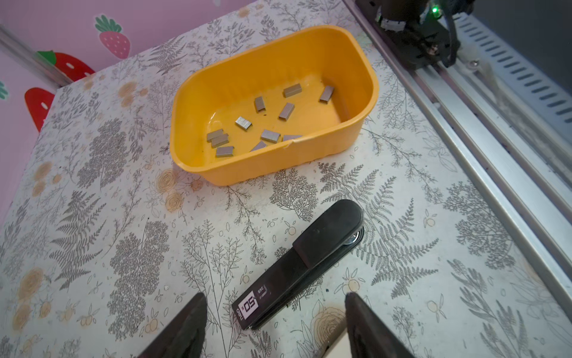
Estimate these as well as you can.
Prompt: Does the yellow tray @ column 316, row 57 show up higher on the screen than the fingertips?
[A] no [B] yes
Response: B

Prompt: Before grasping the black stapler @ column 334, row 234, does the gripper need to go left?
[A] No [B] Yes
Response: A

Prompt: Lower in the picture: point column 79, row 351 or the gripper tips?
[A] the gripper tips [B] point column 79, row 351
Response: B

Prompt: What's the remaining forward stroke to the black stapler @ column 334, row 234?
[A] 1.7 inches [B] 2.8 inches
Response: B

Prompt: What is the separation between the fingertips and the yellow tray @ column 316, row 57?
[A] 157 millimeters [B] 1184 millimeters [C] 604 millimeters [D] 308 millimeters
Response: D

